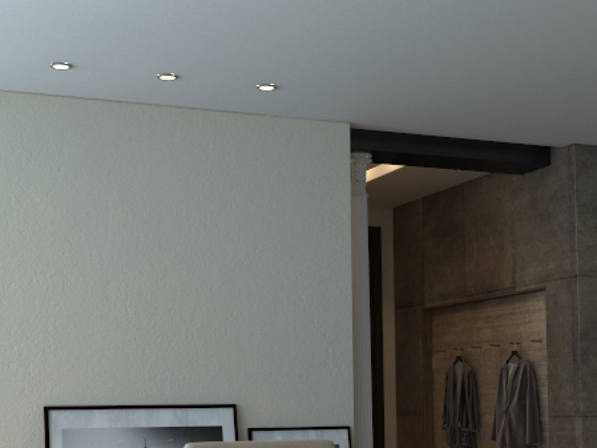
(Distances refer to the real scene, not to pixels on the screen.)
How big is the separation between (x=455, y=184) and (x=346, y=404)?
3.09 metres

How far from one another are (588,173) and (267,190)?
2502mm

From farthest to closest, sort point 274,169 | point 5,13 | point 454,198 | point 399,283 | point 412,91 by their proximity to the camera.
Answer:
point 399,283
point 454,198
point 274,169
point 412,91
point 5,13

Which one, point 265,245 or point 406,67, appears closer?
point 406,67

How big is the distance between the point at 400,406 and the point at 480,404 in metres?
1.27

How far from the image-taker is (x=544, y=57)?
6505 mm

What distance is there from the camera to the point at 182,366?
7.24 m

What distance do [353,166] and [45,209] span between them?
231 cm

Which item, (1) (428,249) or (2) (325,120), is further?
(1) (428,249)

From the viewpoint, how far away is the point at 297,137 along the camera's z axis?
776 cm

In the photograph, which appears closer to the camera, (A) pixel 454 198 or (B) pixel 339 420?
(B) pixel 339 420

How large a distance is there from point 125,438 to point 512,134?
343 centimetres

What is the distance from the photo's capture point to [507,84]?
7026 millimetres

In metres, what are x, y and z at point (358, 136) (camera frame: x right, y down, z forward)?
(0.42, -0.60, 8.26)

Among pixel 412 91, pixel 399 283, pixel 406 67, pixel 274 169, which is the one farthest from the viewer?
pixel 399 283

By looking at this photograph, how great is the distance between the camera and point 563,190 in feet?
28.4

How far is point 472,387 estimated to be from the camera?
9.77 meters

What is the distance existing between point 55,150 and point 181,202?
0.82m

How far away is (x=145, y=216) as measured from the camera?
23.9 ft

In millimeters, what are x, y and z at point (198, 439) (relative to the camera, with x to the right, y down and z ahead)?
(-611, 1317, 7151)

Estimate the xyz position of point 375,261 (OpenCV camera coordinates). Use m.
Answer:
(0.73, 0.35, 11.10)

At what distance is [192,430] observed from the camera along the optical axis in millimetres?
7158

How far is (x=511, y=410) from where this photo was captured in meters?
9.07
